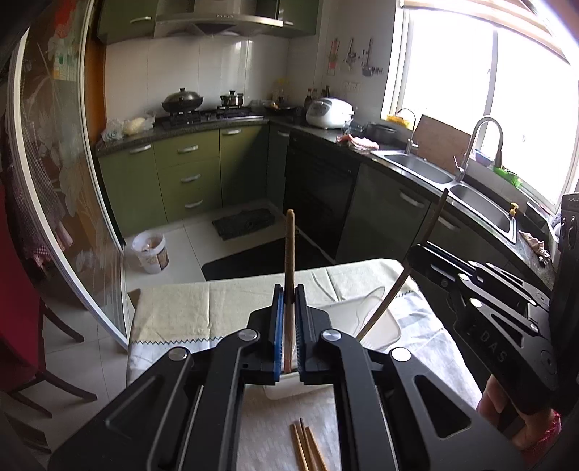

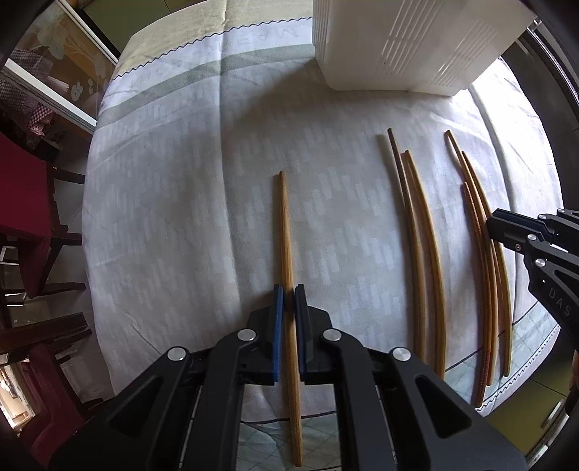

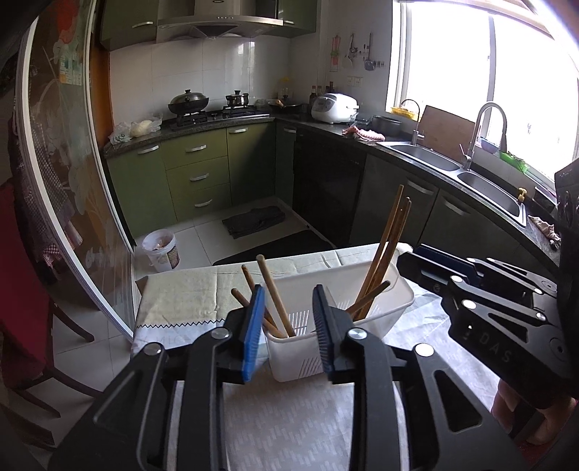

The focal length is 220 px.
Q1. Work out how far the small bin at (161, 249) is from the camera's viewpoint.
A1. 1.193 metres

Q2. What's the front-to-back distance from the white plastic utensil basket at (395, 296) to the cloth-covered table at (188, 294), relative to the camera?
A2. 0.161 metres

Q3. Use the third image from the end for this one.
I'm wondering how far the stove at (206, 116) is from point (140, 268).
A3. 1.207 metres

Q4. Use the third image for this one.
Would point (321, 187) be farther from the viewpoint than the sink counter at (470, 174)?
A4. yes

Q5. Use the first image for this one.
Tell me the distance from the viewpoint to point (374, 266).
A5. 0.487 metres

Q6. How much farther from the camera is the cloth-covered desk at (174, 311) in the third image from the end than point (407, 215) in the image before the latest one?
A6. 0.222 metres

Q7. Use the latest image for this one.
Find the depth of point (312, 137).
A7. 1.243 metres

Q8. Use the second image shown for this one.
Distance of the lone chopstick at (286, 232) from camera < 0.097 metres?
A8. no

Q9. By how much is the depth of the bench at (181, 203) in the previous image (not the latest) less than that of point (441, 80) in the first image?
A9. 0.773 metres

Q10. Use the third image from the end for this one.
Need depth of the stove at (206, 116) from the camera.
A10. 1.441 metres

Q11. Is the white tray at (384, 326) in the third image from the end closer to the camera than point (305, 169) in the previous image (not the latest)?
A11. no

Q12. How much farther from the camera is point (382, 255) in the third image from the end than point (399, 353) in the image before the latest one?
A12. 0.981 metres

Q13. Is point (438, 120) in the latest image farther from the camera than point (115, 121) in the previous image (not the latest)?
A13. yes

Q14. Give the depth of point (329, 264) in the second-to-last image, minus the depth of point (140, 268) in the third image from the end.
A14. -1.145 metres

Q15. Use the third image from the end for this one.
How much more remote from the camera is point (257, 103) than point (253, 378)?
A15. 1.719 metres

